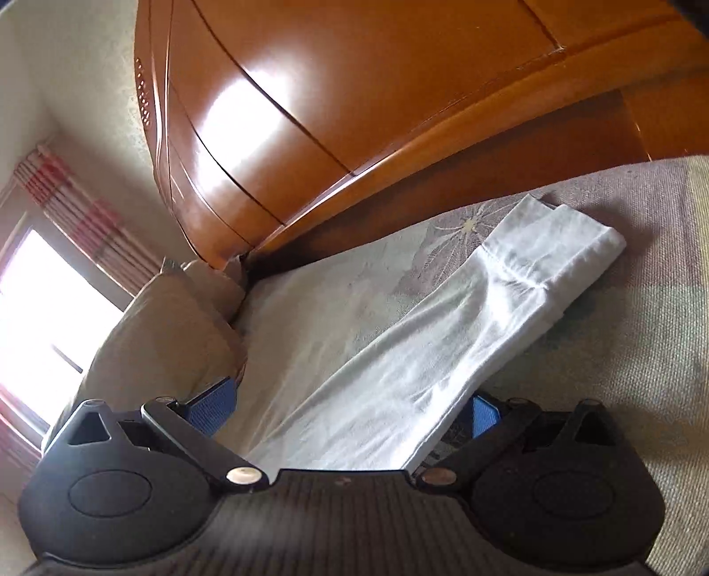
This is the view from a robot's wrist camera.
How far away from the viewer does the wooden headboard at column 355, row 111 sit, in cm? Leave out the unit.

25.5

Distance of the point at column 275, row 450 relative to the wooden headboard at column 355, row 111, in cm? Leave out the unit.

28.9

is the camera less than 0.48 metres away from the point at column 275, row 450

yes

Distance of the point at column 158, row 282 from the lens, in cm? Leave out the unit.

63.4

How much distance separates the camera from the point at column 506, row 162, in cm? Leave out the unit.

20.0

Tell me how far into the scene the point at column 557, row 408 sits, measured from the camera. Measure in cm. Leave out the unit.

10.1

